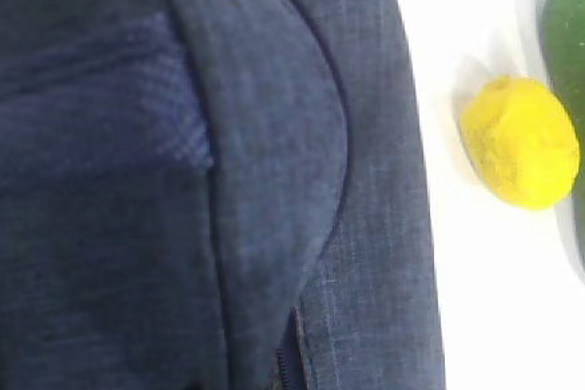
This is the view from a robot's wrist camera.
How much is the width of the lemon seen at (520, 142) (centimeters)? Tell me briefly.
The lemon seen at (520, 142): about 6.5 centimeters.
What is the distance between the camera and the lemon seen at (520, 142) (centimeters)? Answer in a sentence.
It's roughly 30.2 centimeters from the lens.
